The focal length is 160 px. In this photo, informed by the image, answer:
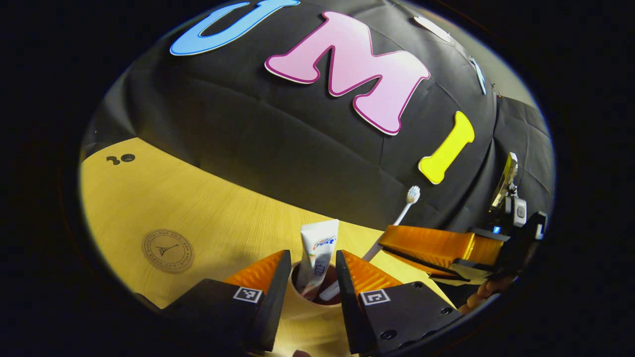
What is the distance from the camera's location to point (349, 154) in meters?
0.370

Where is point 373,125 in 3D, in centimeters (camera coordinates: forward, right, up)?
(33.3, 13.1, 15.1)

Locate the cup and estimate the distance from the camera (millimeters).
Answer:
(307, 302), 104 millimeters

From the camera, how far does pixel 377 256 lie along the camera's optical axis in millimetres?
403

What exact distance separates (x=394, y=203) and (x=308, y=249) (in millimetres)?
447

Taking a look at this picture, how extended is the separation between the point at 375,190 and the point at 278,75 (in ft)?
1.378

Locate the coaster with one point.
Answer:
(167, 250)

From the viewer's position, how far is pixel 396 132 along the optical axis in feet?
1.141

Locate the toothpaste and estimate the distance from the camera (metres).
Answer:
[317,253], 0.127 metres

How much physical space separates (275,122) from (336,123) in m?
0.132

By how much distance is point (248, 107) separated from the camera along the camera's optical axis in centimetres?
28.0

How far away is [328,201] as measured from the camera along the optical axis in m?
0.451

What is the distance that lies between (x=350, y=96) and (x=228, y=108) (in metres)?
0.268

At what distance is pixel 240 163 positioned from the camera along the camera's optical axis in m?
0.358

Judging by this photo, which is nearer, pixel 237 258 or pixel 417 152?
pixel 237 258

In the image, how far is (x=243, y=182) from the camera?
0.395m

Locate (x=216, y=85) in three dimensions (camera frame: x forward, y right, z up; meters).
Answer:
(0.233, -0.223, 0.243)

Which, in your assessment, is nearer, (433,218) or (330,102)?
(330,102)

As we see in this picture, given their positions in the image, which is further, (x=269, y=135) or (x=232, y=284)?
(x=269, y=135)

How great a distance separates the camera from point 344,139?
34.7 cm
